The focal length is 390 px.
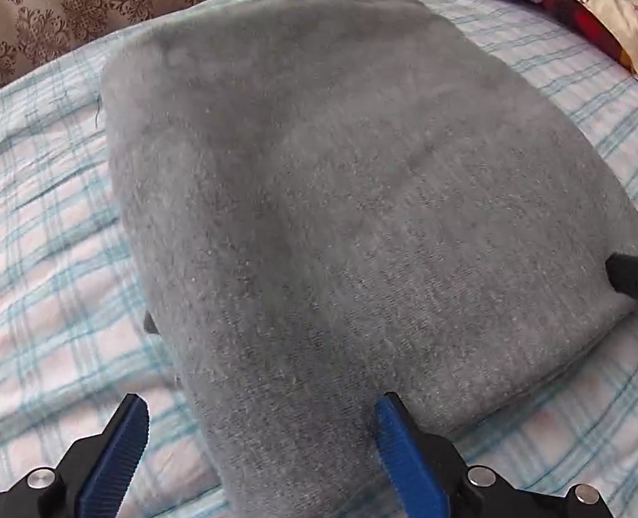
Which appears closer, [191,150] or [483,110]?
[191,150]

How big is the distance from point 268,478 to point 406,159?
0.126m

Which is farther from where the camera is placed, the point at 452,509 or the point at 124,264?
the point at 124,264

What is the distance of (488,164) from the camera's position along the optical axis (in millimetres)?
151

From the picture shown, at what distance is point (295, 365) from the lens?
0.322 feet

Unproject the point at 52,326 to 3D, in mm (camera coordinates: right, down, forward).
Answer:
(-130, 31, 158)

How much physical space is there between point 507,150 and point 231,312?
136 mm

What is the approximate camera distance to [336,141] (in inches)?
6.24

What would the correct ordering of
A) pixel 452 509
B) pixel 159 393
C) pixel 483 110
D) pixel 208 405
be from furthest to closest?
1. pixel 483 110
2. pixel 159 393
3. pixel 208 405
4. pixel 452 509

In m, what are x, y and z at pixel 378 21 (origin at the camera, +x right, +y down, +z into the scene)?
(0.041, -0.145, 0.206)

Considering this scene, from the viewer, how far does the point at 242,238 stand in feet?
0.382

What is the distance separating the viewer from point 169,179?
123 mm

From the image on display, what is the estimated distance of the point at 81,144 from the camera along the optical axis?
256mm

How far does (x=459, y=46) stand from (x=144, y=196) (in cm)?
20.2

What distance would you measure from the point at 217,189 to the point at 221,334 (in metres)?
0.051

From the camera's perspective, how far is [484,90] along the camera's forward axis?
0.594ft

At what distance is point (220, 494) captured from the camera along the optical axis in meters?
0.115

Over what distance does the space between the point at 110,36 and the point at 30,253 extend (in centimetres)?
35.4

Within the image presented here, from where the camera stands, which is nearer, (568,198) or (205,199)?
(205,199)

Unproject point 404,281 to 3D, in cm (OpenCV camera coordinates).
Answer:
(2.8, 0.7, 12.4)

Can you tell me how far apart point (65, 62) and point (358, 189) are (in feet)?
1.387

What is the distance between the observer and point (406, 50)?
19.7 centimetres

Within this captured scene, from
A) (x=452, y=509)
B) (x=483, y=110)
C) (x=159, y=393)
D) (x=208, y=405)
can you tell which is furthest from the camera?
(x=483, y=110)
